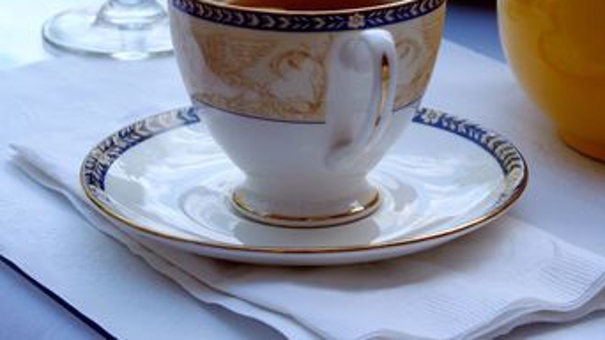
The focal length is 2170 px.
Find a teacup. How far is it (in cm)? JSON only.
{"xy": [306, 66], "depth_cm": 71.1}
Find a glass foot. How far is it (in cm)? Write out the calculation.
Position in the image: (107, 36)
Edge pixels: (43, 30), (170, 41)
Size in pixels = √((170 − 43)² + (41 − 30)²) = 127 px
Real size ≈ 5.7 cm
Distance = focal length × real size ÷ size in pixels = 2170 × 5.7 ÷ 127 = 97.4 cm
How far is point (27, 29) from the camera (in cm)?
99.3
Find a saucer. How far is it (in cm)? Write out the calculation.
Position in the image: (204, 218)
Edge pixels: (87, 193), (522, 190)
Size in pixels = √((522 − 87)² + (193 − 190)²) = 435 px
Real size ≈ 15.3 cm
Distance = focal length × real size ÷ size in pixels = 2170 × 15.3 ÷ 435 = 76.3 cm
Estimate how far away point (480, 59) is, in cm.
94.1
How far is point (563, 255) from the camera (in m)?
0.719
